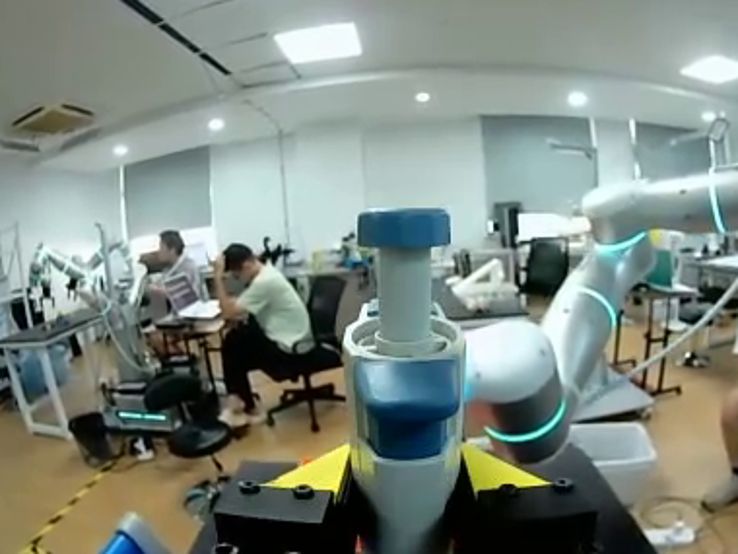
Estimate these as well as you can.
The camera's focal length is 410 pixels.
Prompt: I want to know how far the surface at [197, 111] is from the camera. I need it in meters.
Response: 3.68

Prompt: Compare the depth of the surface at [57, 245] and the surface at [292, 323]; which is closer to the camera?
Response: surface at [292, 323]

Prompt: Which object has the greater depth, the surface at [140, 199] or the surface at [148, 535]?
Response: surface at [140, 199]

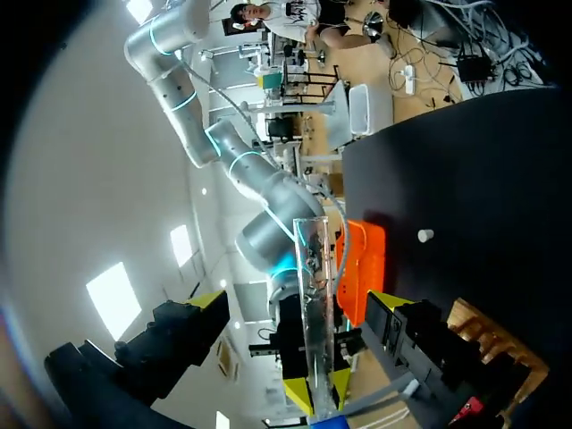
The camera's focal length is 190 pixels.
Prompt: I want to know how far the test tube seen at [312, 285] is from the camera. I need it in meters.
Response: 0.12

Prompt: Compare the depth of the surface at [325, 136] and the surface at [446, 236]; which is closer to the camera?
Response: surface at [446, 236]

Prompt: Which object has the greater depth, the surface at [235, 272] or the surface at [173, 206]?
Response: surface at [235, 272]

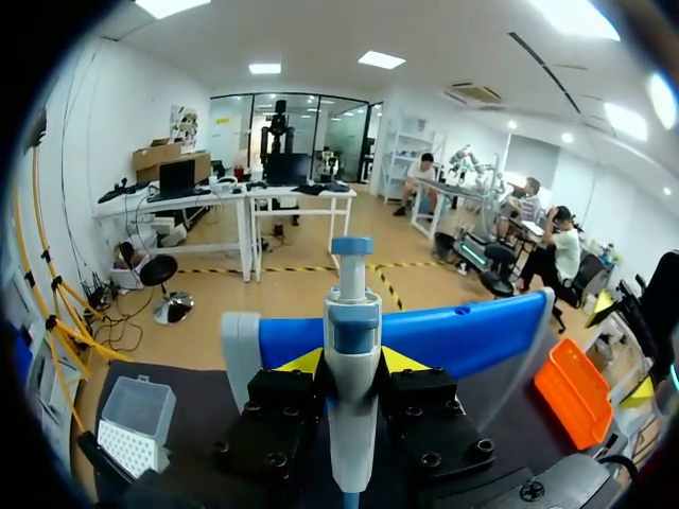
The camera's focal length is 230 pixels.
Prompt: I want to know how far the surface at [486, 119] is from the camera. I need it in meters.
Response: 3.77

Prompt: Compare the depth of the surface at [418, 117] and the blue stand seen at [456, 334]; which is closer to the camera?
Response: blue stand seen at [456, 334]

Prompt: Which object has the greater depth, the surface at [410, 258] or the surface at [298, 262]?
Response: surface at [410, 258]

